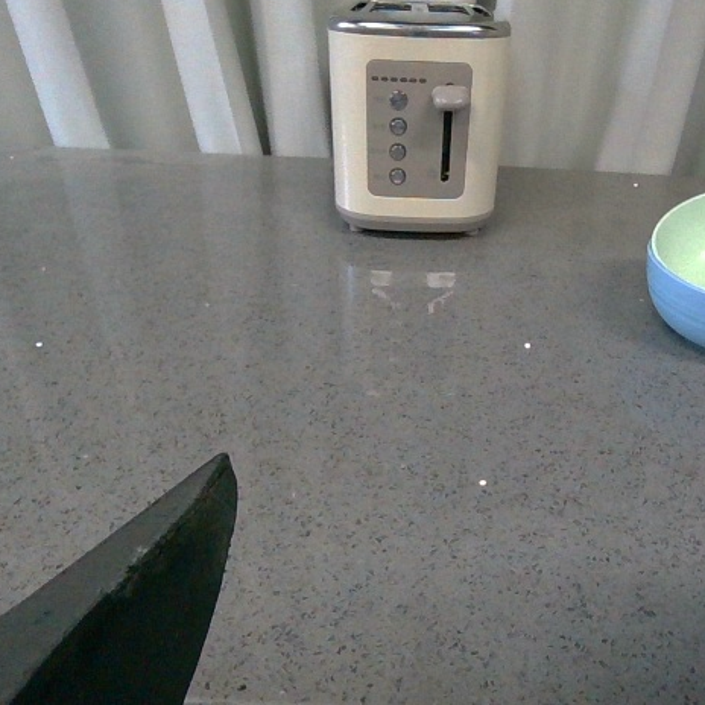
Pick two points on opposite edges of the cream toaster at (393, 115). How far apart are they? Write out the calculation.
Real size ≈ 14.3 cm
Opposite edges: (331, 114), (501, 118)
Size in the image = √((501 − 331)² + (118 − 114)²) = 170 px
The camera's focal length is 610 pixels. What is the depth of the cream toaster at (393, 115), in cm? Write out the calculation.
Distance from the camera = focal length × real size ÷ size in the image = 610 × 14.3 ÷ 170 = 51.3 cm
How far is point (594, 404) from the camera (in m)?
0.36
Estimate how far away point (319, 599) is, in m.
0.24
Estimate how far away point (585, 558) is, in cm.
26.7
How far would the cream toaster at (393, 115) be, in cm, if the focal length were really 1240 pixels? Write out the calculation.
Distance from the camera = focal length × real size ÷ size in the image = 1240 × 14.3 ÷ 170 = 104.3 cm
